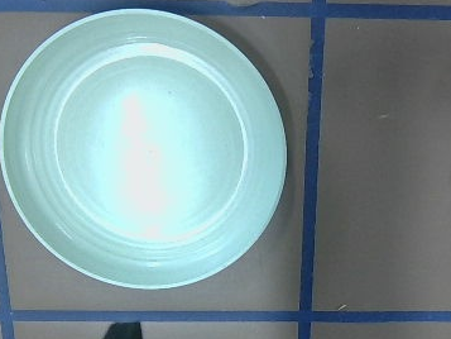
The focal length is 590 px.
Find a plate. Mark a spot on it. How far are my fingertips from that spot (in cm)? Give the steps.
Where the fingertips would meet: at (320, 332), depth ≈ 15.9 cm
Plate: at (143, 149), depth ≈ 42.3 cm
Forward = object depth − fingertip depth = 42.3 − 15.9 = 26.4 cm
Right of the fingertips ≈ -10.8 cm
Down from the fingertips ≈ -6.7 cm
Distance = √(forward² + right² + down²) = √(26.4² + (-10.8)² + (-6.7)²) = 29.3 cm
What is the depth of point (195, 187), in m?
0.432
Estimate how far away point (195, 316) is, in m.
0.471
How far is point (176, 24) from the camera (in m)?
0.386
